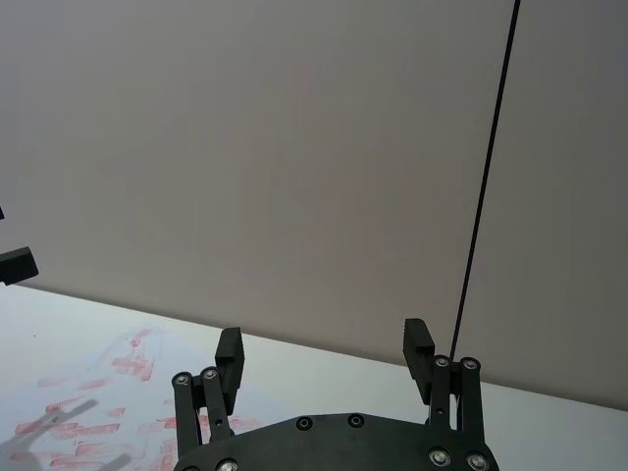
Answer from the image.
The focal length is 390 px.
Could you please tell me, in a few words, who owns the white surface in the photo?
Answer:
Sorry, the photo can't show that.
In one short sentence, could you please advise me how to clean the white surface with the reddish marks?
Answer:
Please wipe it gently with a soft, slightly damp cloth.
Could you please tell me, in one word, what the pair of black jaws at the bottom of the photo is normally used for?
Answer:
Grasping
How far back from the lens is the spot at column 89, row 423?
Answer:
approx. 37.4cm
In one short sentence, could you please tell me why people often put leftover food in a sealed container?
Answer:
It helps keep the food fresh and stops it from drying out.
